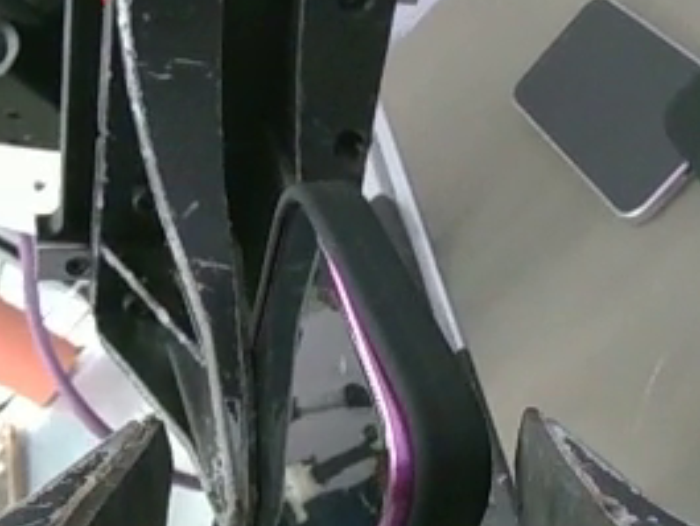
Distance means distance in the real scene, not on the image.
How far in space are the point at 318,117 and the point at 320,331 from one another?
67mm

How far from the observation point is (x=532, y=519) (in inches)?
5.23

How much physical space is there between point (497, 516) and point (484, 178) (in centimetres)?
20.3

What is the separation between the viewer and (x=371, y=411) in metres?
0.15

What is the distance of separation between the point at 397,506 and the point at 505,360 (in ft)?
1.08

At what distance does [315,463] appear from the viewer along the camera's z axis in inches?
6.97

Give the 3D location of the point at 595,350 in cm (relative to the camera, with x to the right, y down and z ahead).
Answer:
(10.1, 3.6, 42.1)

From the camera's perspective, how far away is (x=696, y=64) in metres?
0.45

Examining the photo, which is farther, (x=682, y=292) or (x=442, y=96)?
(x=442, y=96)

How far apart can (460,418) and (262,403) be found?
75 mm

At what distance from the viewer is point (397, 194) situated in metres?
0.61

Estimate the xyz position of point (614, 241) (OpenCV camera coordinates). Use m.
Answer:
(0.114, -0.009, 0.445)

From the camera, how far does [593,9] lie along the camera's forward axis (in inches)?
20.96

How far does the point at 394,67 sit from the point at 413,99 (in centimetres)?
5.3

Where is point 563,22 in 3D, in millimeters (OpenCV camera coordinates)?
(118, -131, 570)

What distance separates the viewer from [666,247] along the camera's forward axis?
1.378 ft

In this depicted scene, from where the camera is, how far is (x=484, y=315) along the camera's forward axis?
490mm

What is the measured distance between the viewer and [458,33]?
26.04 inches

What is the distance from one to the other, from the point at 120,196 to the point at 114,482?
0.437 feet
